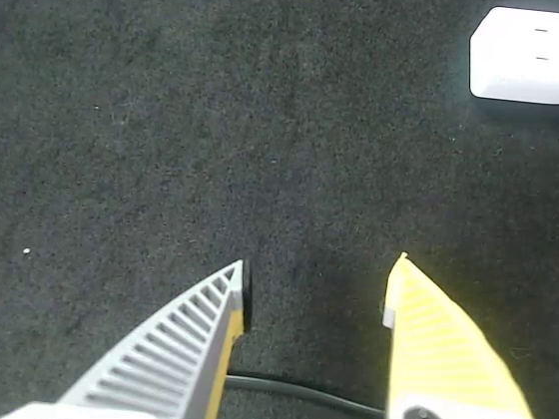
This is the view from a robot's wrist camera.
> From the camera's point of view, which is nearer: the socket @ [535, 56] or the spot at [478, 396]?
spot at [478, 396]
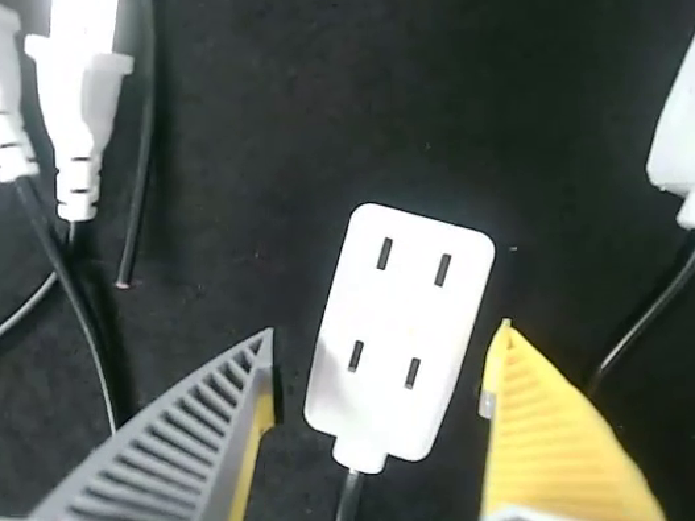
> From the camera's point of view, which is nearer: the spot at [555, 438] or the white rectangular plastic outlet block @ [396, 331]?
spot at [555, 438]
